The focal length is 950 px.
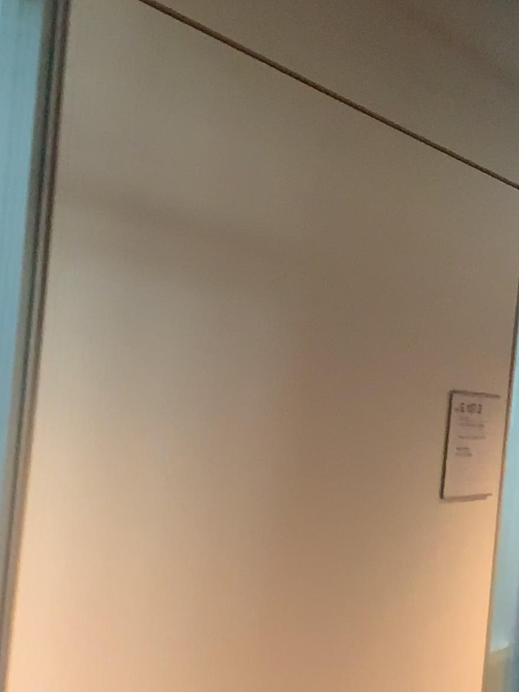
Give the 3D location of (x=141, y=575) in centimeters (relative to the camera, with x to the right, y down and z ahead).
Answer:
(-15, 30, 123)

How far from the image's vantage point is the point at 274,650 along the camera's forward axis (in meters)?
1.46

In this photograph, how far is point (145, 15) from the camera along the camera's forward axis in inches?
46.8

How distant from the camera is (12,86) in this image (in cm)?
110

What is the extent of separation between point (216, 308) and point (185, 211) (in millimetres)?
145

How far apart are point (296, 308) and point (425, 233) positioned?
1.36ft

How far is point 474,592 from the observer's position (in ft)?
6.55

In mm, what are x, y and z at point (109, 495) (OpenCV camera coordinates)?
(-187, 186, 1180)

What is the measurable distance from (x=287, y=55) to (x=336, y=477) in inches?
26.3

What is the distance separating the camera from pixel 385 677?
172cm

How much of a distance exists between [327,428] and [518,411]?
100 cm

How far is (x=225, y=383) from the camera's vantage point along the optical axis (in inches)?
52.8

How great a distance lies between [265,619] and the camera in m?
1.44

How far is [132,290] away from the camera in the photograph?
3.91 ft

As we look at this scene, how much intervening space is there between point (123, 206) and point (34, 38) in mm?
216

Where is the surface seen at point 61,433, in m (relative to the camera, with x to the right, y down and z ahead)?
(-0.23, 0.10, 1.11)

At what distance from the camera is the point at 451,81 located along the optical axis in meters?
1.79
